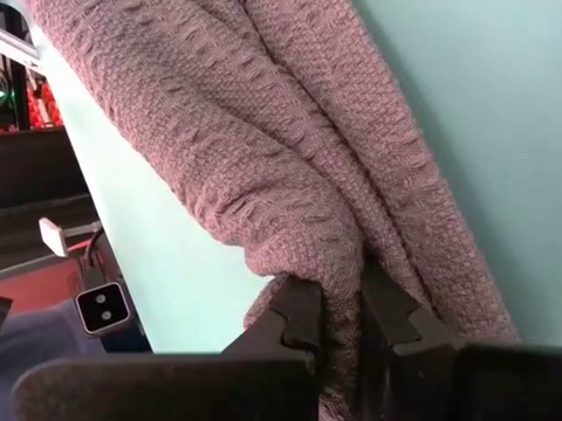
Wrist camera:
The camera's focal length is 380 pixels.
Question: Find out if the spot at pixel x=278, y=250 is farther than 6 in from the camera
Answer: No

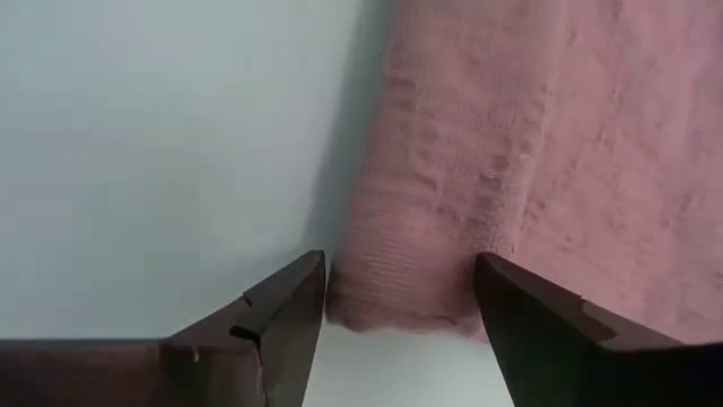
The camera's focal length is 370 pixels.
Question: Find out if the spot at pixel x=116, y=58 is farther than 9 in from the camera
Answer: No

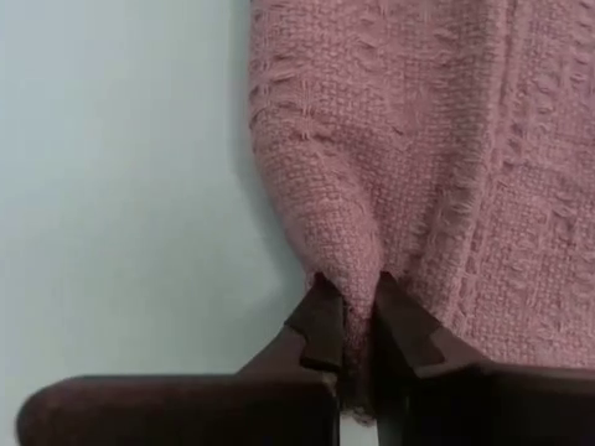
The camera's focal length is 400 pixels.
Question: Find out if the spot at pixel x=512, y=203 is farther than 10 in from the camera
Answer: No

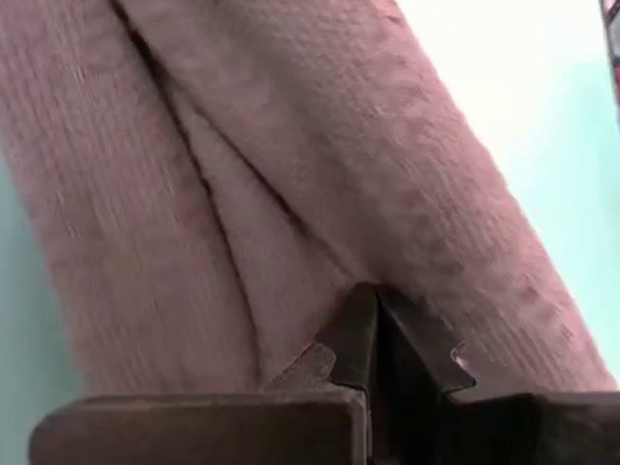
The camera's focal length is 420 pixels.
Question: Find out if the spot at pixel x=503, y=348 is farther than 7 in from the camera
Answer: No

